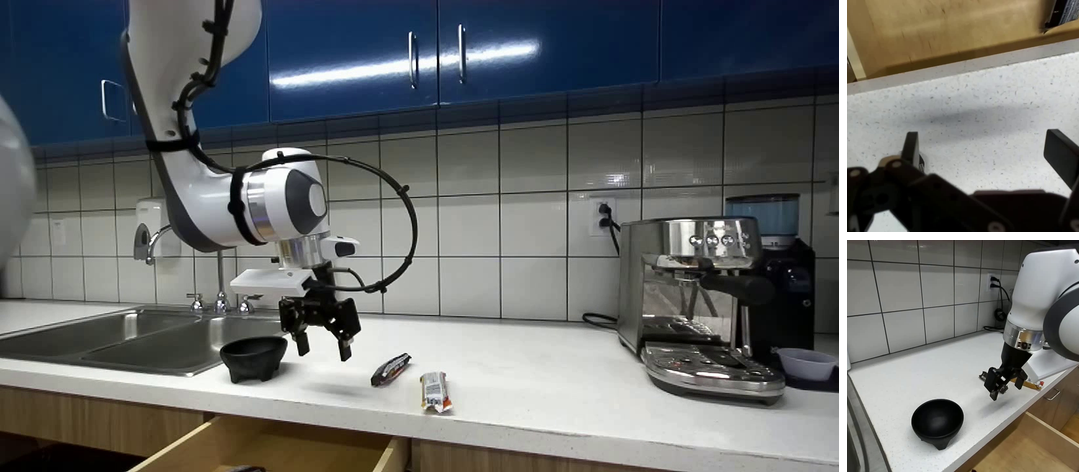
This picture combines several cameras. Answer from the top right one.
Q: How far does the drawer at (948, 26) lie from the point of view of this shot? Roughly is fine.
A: 334 millimetres
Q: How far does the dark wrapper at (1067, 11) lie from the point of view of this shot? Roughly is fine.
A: 313 millimetres
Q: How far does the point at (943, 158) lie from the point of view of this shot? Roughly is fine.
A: 259 millimetres
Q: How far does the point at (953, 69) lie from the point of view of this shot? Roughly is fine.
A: 225 millimetres
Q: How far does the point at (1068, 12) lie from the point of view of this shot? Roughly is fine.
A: 313 millimetres
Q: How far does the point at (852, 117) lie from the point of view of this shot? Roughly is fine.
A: 225 millimetres
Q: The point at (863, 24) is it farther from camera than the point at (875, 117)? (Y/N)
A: Y
